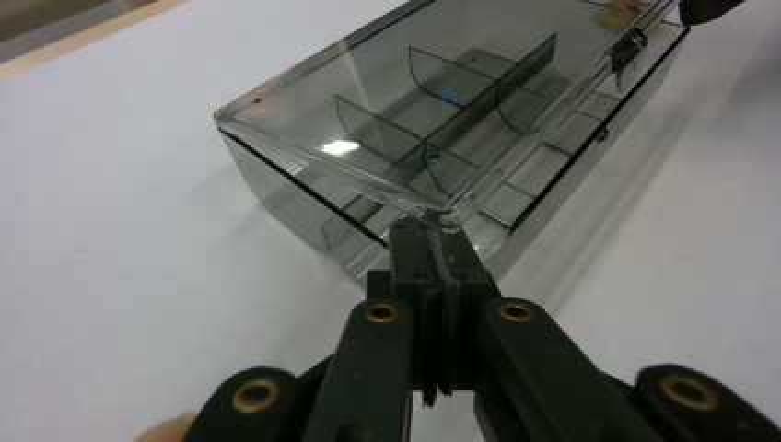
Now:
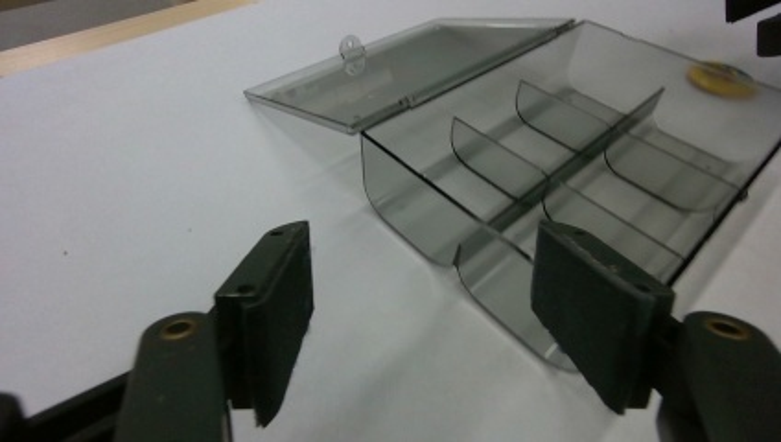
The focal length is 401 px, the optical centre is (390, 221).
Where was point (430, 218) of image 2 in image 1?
[293, 203]
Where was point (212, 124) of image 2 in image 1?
[111, 140]
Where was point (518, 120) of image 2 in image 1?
[418, 89]
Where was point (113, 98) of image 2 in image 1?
[11, 128]
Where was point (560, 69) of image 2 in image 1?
[458, 29]
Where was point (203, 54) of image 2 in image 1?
[108, 70]
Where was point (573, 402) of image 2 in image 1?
hidden
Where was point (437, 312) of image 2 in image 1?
[319, 297]
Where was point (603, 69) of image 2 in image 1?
[500, 23]
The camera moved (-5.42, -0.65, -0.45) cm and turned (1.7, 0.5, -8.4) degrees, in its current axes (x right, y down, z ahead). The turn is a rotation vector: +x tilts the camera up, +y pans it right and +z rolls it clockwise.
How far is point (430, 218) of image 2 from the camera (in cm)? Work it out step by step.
Match in image 1: (293, 203)
Lens distortion: small
With the camera's turn undone = (293, 203) rotated by (-1.7, -0.5, 8.4) degrees = (292, 201)
Shift in x = 292 - 430 = -138 px
Pixels from centre = 292 - 390 = -98 px
Depth = (focal length · move right - pixels from centre · move ahead) / shift = (401 · (-5.42) - (-98) · (-0.45)) / (-138) = (-2173.42 - 44.1) / (-138) = -2217.52 / (-138) = 16.1 cm
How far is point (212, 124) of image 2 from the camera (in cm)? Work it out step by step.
Match in image 1: (111, 140)
Lens distortion: small
With the camera's turn undone = (111, 140) rotated by (-1.7, -0.5, 8.4) degrees = (122, 112)
Shift in x = 122 - 212 = -90 px
Pixels from centre = 122 - 390 = -268 px
Depth = (focal length · move right - pixels from centre · move ahead) / shift = (401 · (-5.42) - (-268) · (-0.45)) / (-90) = (-2173.42 - 120.6) / (-90) = -2294.02 / (-90) = 25.5 cm
